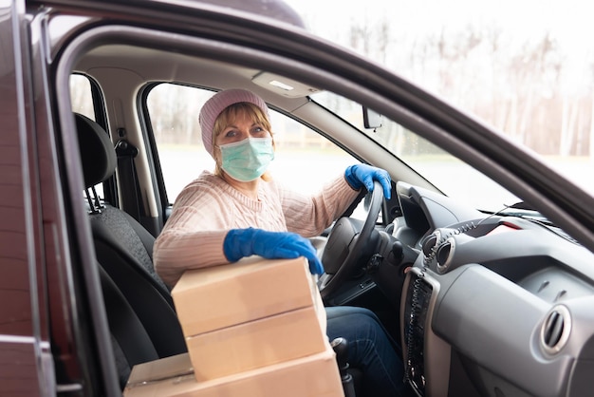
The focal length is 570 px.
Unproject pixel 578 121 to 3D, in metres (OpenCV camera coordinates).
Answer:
(3.65, -1.00, 7.39)

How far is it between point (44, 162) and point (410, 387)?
1587 mm

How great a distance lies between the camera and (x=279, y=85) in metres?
2.51

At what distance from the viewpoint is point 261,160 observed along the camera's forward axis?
6.13 ft

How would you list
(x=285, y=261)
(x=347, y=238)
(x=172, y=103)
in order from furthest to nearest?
1. (x=172, y=103)
2. (x=347, y=238)
3. (x=285, y=261)

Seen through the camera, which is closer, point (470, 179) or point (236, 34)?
point (236, 34)

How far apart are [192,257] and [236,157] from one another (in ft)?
1.73

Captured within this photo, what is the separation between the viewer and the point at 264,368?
1.25m

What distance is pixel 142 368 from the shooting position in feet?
4.78

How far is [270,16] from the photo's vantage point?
1001mm

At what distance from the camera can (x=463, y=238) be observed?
6.14ft

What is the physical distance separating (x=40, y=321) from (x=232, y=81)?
2.06 m

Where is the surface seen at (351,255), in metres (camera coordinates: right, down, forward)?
(0.20, 0.21, 2.12)

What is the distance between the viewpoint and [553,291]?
1.55 m

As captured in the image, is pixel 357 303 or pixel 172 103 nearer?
pixel 357 303

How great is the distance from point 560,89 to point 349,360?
7533mm

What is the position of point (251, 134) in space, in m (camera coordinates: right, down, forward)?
(-0.15, -0.21, 1.89)

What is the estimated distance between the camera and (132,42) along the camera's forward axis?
0.96m

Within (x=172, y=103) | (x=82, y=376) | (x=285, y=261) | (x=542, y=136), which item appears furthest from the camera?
(x=542, y=136)

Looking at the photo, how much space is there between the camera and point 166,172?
336 cm

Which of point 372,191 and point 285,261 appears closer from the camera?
point 285,261

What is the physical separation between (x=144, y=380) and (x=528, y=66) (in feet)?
28.5

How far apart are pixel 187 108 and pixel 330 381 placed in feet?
6.92
